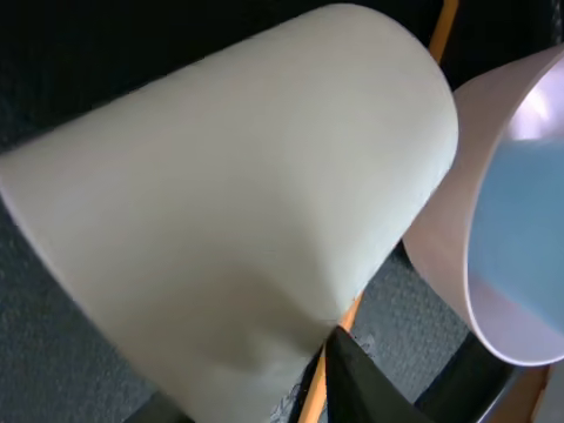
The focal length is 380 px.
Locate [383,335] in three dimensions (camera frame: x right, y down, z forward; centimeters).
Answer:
(4.7, 5.7, 17.6)

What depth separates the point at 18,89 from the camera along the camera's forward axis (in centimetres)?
10.0

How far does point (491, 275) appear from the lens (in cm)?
13.6

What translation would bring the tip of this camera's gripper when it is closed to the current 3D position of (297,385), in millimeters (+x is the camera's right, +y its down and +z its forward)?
(8, 41, 68)

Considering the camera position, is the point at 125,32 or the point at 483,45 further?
the point at 483,45

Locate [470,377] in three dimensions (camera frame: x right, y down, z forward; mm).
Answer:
(101, 89, 202)

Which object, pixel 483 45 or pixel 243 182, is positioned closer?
pixel 243 182

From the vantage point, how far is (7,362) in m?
0.116

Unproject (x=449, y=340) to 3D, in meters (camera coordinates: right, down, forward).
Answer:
(0.087, 0.067, 0.197)

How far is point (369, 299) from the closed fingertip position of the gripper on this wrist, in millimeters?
82

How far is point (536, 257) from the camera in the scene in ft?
0.377

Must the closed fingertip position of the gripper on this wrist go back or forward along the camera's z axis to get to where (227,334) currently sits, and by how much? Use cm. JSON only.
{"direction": "back", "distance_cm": 3.6}

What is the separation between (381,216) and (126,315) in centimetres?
5.1

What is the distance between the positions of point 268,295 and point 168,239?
0.061ft

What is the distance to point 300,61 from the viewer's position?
74 mm

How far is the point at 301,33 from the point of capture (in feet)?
0.261

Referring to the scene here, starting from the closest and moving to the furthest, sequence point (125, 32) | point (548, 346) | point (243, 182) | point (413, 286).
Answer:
point (243, 182), point (125, 32), point (548, 346), point (413, 286)

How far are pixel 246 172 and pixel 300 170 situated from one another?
1.0 centimetres

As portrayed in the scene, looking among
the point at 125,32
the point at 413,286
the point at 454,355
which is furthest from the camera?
the point at 454,355

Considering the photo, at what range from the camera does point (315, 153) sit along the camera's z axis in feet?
0.224

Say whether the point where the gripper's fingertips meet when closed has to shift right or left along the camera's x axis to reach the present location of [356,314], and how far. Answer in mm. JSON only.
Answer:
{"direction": "right", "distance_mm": 34}

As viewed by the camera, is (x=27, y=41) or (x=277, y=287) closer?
(x=277, y=287)

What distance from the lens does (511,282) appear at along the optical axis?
5.01 inches

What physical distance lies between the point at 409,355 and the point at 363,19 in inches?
6.27

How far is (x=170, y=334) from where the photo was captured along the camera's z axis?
5.5 cm

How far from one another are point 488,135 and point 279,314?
0.081 metres
